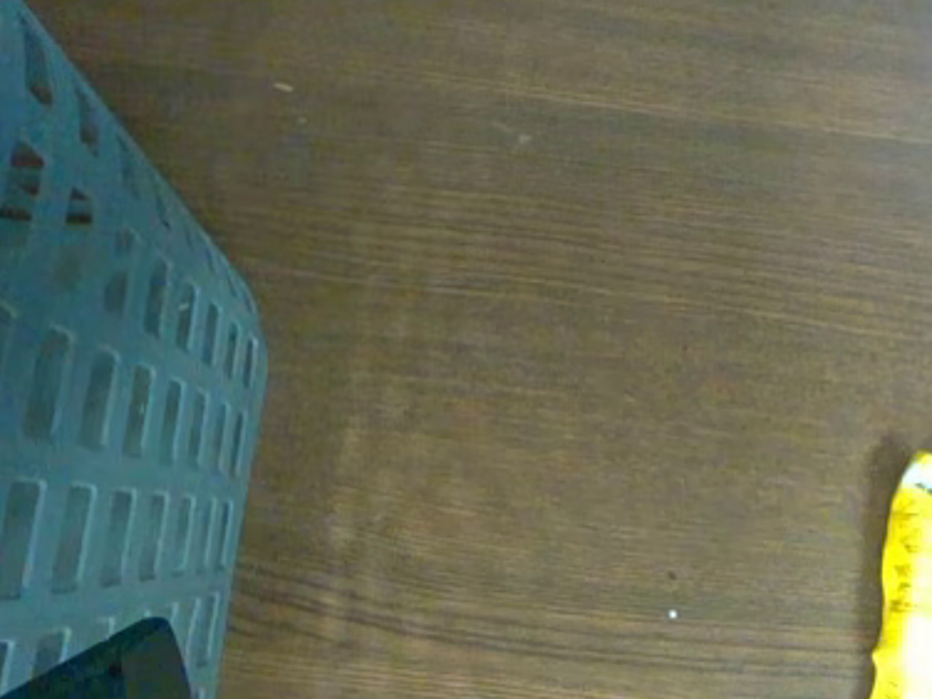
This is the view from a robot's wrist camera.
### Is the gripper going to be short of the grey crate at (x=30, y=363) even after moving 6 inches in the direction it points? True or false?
False.

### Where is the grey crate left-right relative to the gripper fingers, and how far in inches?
I'd say 5.3 inches left.

